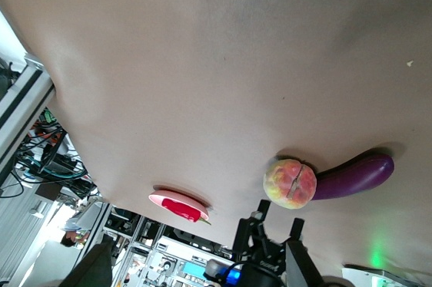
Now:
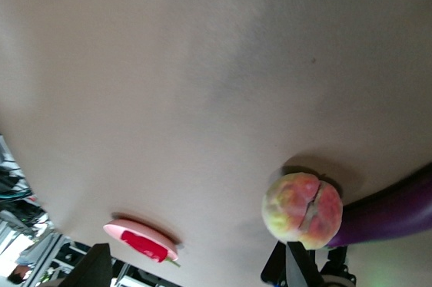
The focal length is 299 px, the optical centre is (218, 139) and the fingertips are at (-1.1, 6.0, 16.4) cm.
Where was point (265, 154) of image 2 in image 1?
[264, 146]
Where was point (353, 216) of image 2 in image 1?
[319, 183]
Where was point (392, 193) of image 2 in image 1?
[345, 171]
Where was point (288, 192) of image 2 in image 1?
[280, 173]
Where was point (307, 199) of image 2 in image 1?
[292, 177]
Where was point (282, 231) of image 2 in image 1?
[276, 198]
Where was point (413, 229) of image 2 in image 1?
[354, 192]
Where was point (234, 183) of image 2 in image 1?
[245, 164]
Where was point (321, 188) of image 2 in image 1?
[302, 170]
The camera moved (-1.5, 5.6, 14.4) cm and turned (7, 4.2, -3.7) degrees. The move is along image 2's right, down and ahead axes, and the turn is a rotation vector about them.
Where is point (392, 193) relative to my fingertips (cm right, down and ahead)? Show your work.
Match in image 1: (345, 171)
Lens distortion: small
With the camera's turn undone = (345, 171) rotated by (-7, -4.2, 3.7) degrees = (319, 215)
Disparity in x = 319 - 392 = -73 px
Pixels from centre = 319 - 218 = 101 px
Depth = (focal length * move right - pixels from centre * move ahead) / disparity = (299 * (-1.5) - 101 * 14.4) / (-73) = (-448.5 - 1454.4) / (-73) = -1902.9 / (-73) = 26.1 cm
Right of the camera ~ 15.4 cm
Down from the camera ~ 4.8 cm
From the fingertips = (right, down, depth) - fingertips = (15.4, 4.8, 26.1) - (-1.1, 6.0, 16.4) = (16.5, -1.2, 9.7) cm
Between the fingers? no
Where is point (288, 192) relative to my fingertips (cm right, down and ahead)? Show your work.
Match in image 1: (280, 173)
Lens distortion: small
With the camera's turn undone = (280, 173) rotated by (-7, -4.2, 3.7) degrees = (255, 213)
Disparity in x = 255 - 288 = -33 px
Pixels from centre = 255 - 218 = 37 px
Depth = (focal length * move right - pixels from centre * move ahead) / disparity = (299 * (-1.5) - 37 * 14.4) / (-33) = (-448.5 - 532.8) / (-33) = -981.3 / (-33) = 29.7 cm
Right of the camera = (x - centre x) * depth / focal length = (288 - 218) * 29.7 / 299 = 7.0 cm
Down from the camera = (y - centre y) * depth / focal length = (192 - 139) * 29.7 / 299 = 5.3 cm
From the fingertips = (right, down, depth) - fingertips = (7.0, 5.3, 29.7) - (-1.1, 6.0, 16.4) = (8.1, -0.7, 13.3) cm
Between the fingers? no
